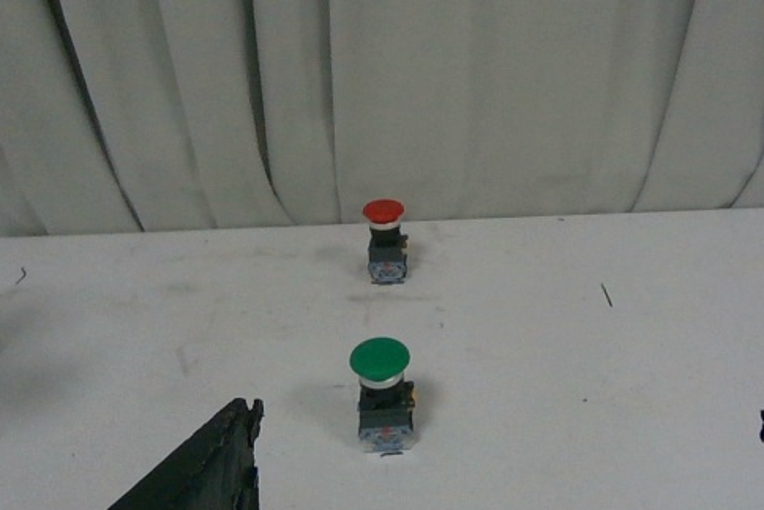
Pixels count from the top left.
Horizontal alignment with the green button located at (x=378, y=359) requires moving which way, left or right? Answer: Left
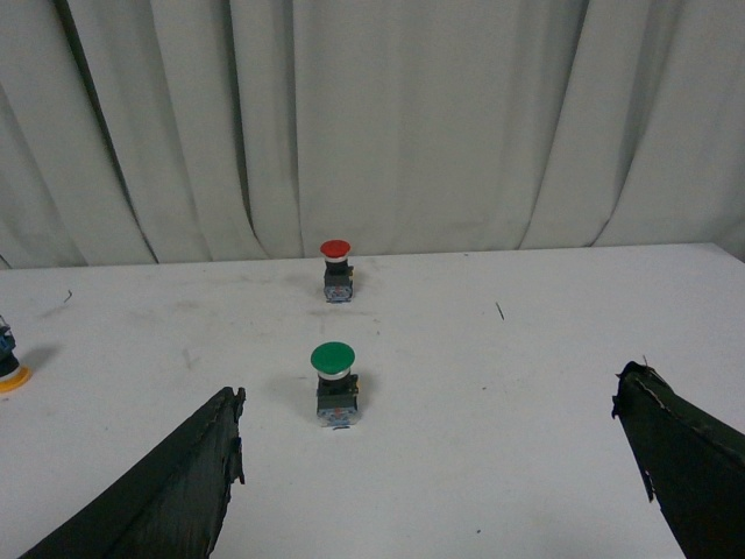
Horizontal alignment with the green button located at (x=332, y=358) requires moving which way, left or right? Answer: Left
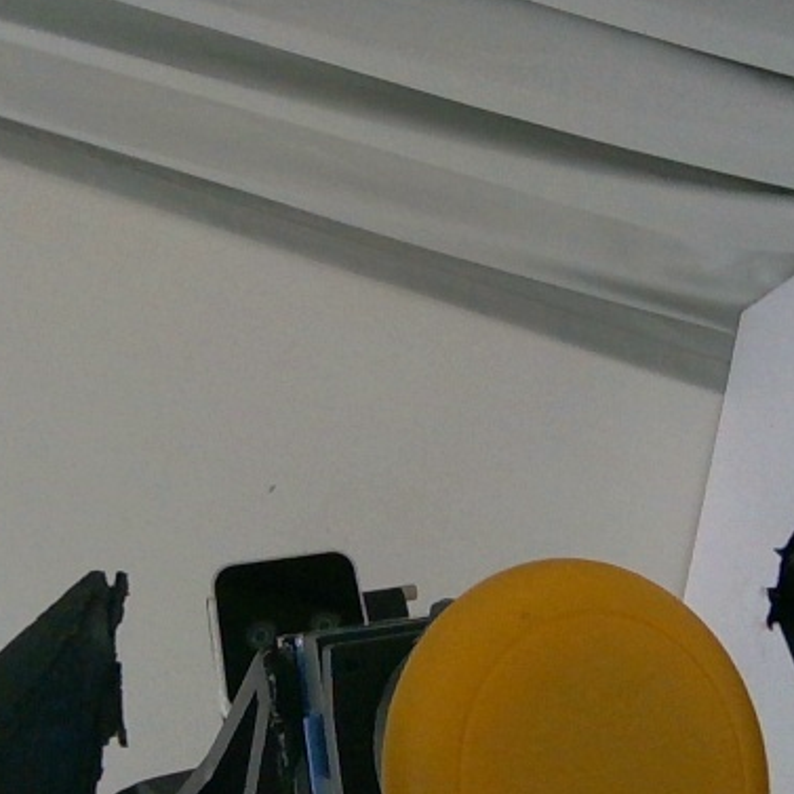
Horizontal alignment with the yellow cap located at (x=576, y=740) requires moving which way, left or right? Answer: Right
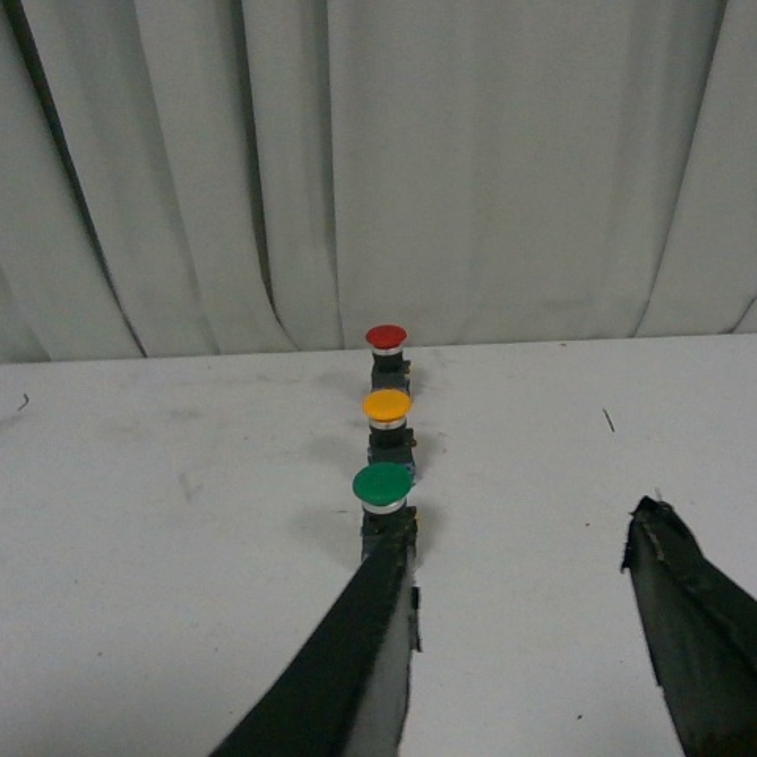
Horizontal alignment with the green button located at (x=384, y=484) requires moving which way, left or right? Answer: Left
